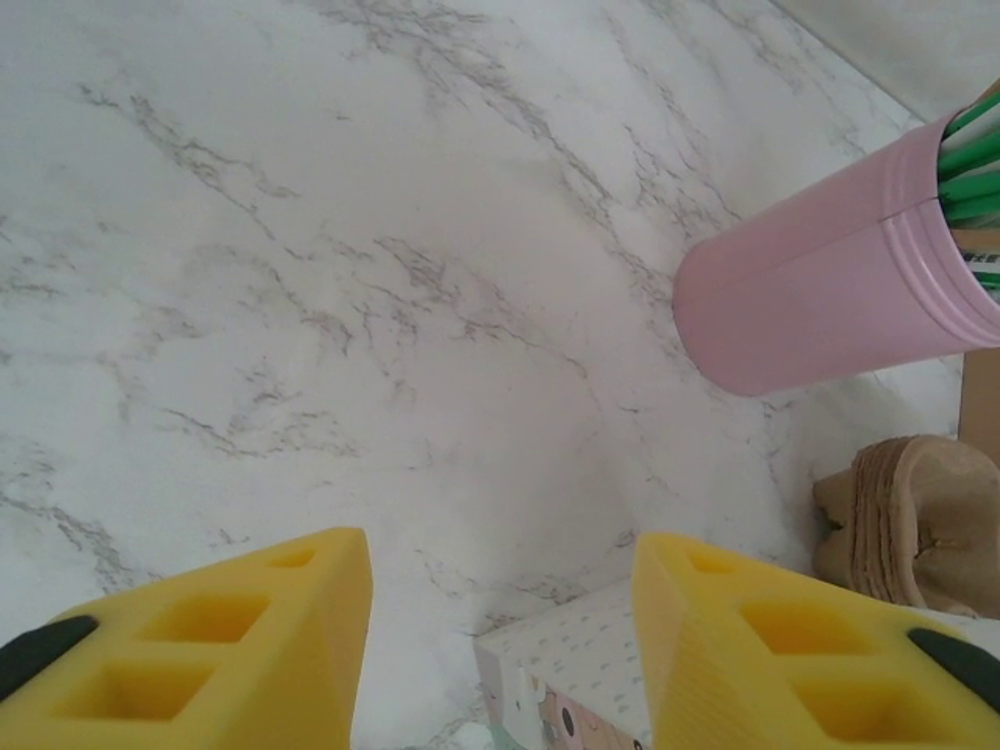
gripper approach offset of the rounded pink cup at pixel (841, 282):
0.193 m.
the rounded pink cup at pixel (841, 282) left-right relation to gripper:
Right.
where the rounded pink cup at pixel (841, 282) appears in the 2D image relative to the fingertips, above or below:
Above.
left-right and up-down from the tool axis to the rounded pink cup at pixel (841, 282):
Right by 0.151 m / down by 0.025 m.
